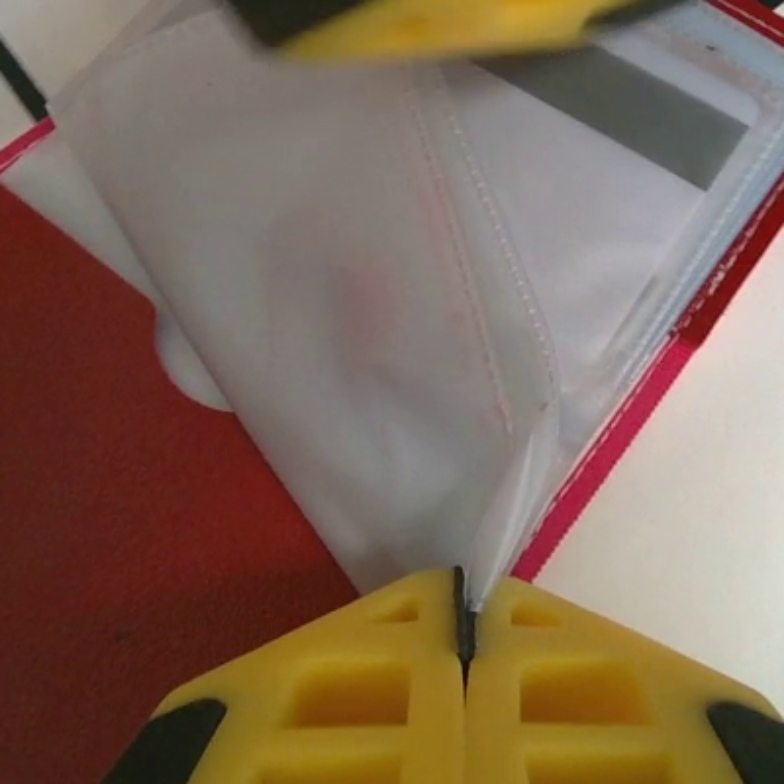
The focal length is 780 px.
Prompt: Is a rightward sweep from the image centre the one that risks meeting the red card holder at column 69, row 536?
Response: No.

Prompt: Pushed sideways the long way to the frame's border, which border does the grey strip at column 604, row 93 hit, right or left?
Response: Left.

